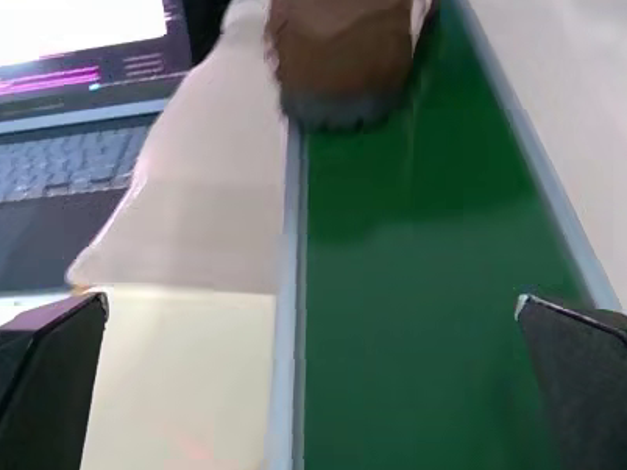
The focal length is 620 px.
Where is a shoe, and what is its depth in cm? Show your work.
Pixel: (350, 19)
Endpoints: (269, 19), (429, 19)
Size in pixels = 429 − 269 = 160 px
Actual size ≈ 6.3 cm
Distance = focal length × actual size ÷ size in pixels = 620 × 6.3 ÷ 160 = 24.4 cm
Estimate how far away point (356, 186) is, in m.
0.211
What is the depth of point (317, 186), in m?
0.216
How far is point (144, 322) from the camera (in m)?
0.291
